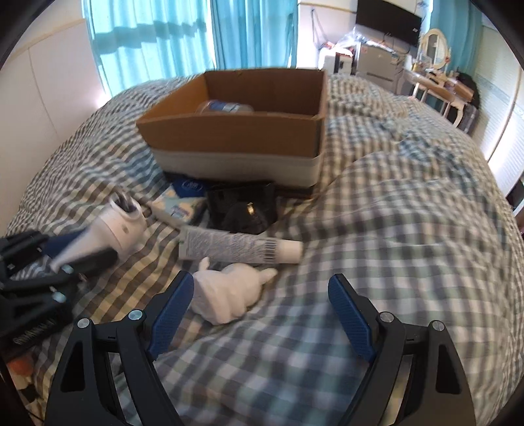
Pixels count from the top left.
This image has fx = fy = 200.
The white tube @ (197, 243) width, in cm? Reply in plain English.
The white tube @ (197, 243) is approximately 2.5 centimeters in width.
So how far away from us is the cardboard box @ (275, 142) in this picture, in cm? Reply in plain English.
The distance from the camera to the cardboard box @ (275, 142) comes out to 17.9 centimeters.
